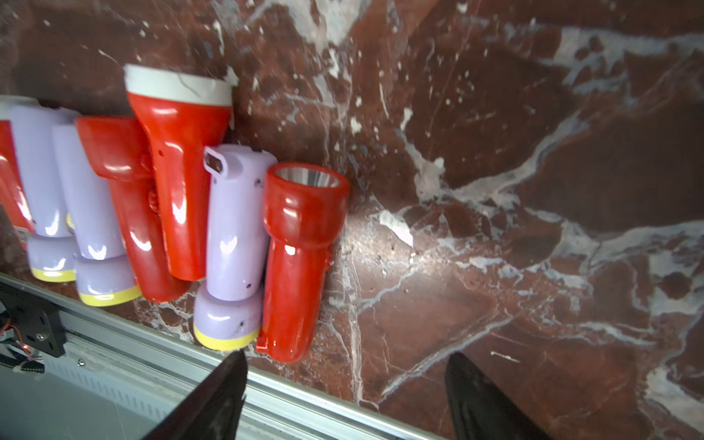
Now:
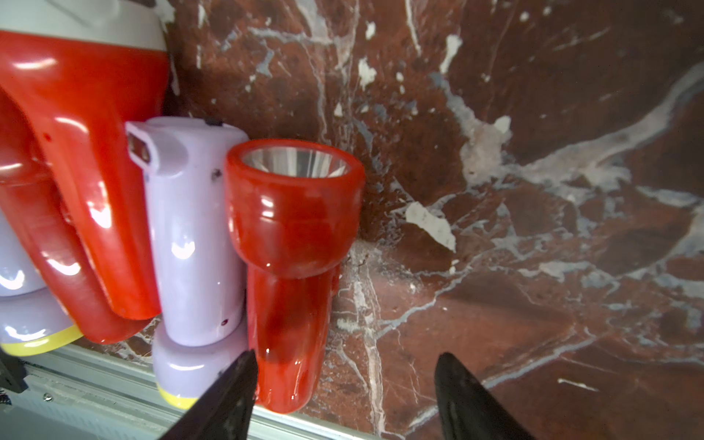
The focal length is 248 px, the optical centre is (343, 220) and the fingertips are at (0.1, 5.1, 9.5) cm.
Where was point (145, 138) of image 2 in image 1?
[220, 157]
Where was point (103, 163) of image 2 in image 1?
[187, 171]
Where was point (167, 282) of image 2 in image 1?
[215, 250]
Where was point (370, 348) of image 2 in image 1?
[352, 322]
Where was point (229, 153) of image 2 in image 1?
[268, 169]
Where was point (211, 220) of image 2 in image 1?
[251, 211]
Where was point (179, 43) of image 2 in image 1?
[238, 98]
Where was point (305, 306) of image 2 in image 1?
[307, 273]
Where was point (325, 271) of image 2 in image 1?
[322, 247]
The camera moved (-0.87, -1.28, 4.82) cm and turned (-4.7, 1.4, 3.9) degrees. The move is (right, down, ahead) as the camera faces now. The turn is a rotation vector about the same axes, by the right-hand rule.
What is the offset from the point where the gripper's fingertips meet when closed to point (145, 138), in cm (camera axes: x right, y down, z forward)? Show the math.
Match in image 1: (220, 157)
Lens distortion: small
Without the rotation = (220, 157) rotated by (4.7, -1.4, -3.9) degrees = (204, 143)
Parallax in x = 204 − 145 = 59 px
Pixels from centre = 204 − 343 = -139 px
Depth = (focal length × move right − pixels from centre × move ahead) / parallax = (248 × (-0.87) − (-139) × 4.82) / 59 = (-215.76 − (-669.98)) / 59 = 454.22 / 59 = 7.7 cm
Right of the camera = (x − centre x) × depth / focal length = (145 − 343) × 7.7 / 248 = -6.1 cm
Down from the camera = (y − centre y) × depth / focal length = (138 − 220) × 7.7 / 248 = -2.5 cm
From the fingertips = (right, down, depth) − fingertips = (-6.1, -2.5, 7.7) − (0.1, 5.1, 9.5) = (-6.2, -7.6, -1.8) cm
Between the fingers? no
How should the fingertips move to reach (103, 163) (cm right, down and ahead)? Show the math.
Match in image 1: (187, 171)
Lens distortion: small
Without the rotation = (187, 171) rotated by (4.7, -1.4, -3.9) degrees = (172, 160)
Parallax in x = 172 − 103 = 69 px
Pixels from centre = 172 − 343 = -171 px
Depth = (focal length × move right − pixels from centre × move ahead) / parallax = (248 × (-0.87) − (-171) × 4.82) / 69 = (-215.76 − (-824.22)) / 69 = 608.46 / 69 = 8.8 cm
Right of the camera = (x − centre x) × depth / focal length = (103 − 343) × 8.8 / 248 = -8.5 cm
Down from the camera = (y − centre y) × depth / focal length = (163 − 220) × 8.8 / 248 = -2.0 cm
From the fingertips = (right, down, depth) − fingertips = (-8.5, -2.0, 8.8) − (0.1, 5.1, 9.5) = (-8.6, -7.1, -0.7) cm
Between the fingers? no
